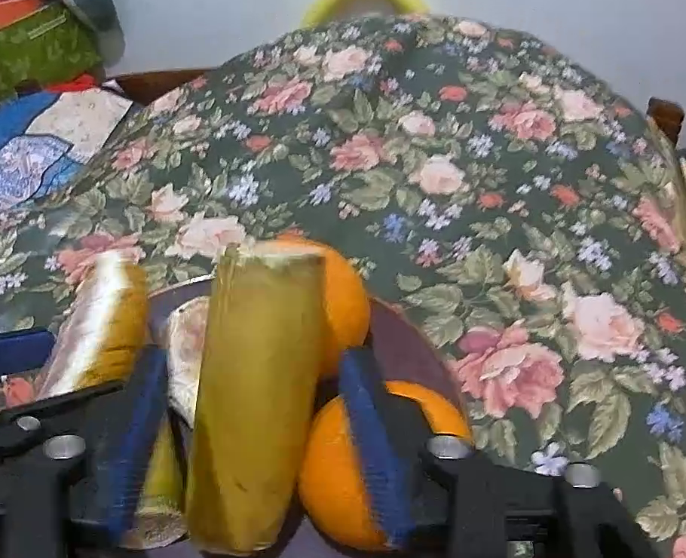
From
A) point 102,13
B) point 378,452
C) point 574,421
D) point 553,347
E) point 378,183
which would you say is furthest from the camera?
point 102,13

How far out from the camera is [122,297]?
0.172 metres

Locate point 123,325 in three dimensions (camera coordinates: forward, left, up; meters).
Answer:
(0.165, 0.084, -0.019)

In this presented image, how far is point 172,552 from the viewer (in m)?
0.154

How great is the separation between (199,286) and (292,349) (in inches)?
4.43

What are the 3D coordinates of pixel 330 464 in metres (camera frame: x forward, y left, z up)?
(0.143, 0.002, -0.060)

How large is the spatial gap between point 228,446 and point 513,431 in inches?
4.89

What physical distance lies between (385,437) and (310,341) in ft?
0.221

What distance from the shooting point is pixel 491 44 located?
475 millimetres

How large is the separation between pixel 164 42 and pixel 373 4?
28.95 inches

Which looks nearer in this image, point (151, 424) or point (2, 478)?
point (2, 478)

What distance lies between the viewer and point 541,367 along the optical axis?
216mm

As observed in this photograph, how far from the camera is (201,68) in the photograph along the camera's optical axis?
79.5 cm

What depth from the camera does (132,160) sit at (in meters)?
0.430

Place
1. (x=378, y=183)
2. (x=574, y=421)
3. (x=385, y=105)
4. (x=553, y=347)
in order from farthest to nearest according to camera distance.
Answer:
(x=385, y=105), (x=378, y=183), (x=553, y=347), (x=574, y=421)

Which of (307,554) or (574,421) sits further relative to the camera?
(574,421)

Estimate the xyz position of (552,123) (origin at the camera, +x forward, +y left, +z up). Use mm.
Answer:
(391, -203, 139)

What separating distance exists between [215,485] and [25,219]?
263 mm

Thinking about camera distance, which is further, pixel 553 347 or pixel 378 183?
pixel 378 183

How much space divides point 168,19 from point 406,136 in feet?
4.375

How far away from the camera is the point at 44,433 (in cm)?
11.1

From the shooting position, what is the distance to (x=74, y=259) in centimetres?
28.0

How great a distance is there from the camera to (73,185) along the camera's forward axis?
1.481 feet
